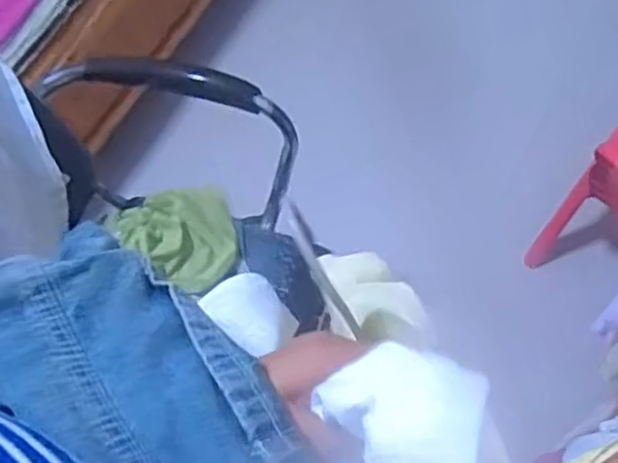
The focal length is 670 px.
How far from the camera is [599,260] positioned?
157.5 cm

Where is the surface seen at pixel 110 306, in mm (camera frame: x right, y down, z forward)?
(-93, 38, 331)

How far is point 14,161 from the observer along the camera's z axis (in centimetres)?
99.1

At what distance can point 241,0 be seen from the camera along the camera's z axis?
220.6cm

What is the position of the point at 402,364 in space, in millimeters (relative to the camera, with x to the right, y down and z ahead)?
(40, 57, 275)

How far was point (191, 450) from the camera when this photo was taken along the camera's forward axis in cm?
27.8

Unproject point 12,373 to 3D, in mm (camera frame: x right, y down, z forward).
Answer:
(-124, 62, 295)

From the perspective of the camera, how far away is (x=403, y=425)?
0.258 m

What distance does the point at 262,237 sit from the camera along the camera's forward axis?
3.905 feet

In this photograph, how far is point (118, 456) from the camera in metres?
0.278

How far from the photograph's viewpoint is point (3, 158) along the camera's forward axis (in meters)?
0.977

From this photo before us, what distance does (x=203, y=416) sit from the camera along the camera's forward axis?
0.924ft
